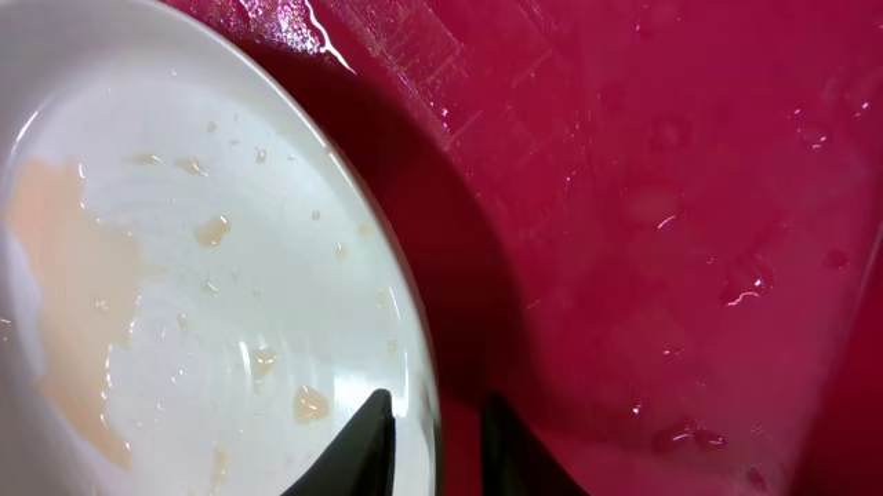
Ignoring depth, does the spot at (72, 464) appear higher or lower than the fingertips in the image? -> lower
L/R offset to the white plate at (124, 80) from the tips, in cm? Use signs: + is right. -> -8.2
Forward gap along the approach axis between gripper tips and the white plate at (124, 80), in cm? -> 5.1
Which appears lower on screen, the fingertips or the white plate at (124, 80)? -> the fingertips
